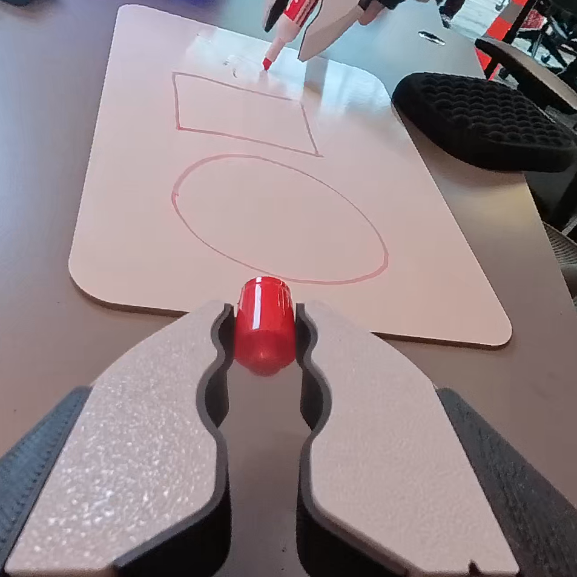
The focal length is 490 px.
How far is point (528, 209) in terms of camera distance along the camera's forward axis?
0.393 m

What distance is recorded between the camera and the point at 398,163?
37.2 cm

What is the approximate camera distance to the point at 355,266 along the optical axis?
0.269 metres

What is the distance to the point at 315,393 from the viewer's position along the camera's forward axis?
3.91 inches

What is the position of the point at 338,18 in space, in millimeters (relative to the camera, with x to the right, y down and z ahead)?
(33, -189, 375)

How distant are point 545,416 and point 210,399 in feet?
0.665

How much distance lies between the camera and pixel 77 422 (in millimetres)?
82

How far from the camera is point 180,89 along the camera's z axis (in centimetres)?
34.1

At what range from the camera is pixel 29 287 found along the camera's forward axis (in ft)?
0.625

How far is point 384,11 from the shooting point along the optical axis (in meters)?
0.668

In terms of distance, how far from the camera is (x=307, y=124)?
1.200 ft

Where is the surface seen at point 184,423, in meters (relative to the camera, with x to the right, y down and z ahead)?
(-0.019, 0.024, 0.083)

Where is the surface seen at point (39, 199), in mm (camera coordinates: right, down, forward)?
(-116, -39, 226)
